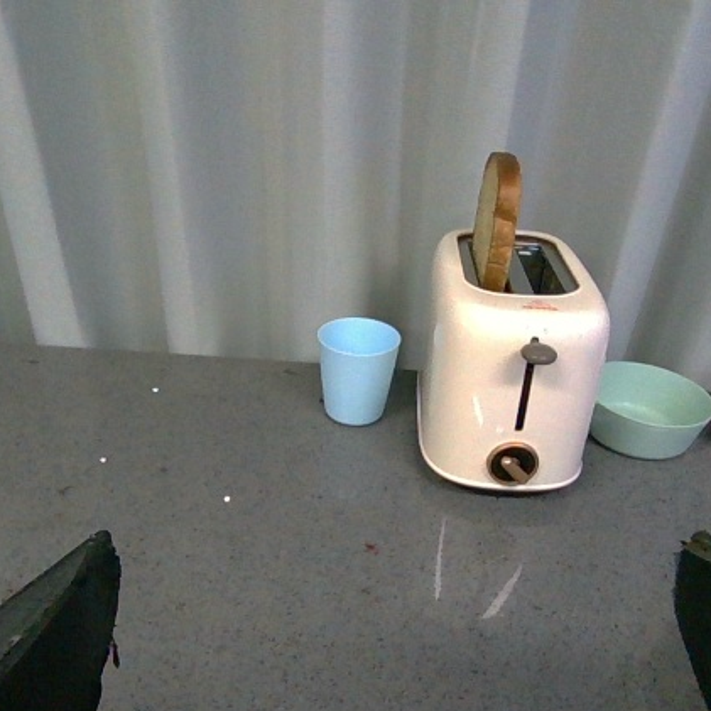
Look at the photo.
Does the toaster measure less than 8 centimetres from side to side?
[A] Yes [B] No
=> B
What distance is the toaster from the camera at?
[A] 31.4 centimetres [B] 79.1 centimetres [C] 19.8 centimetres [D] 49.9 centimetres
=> D
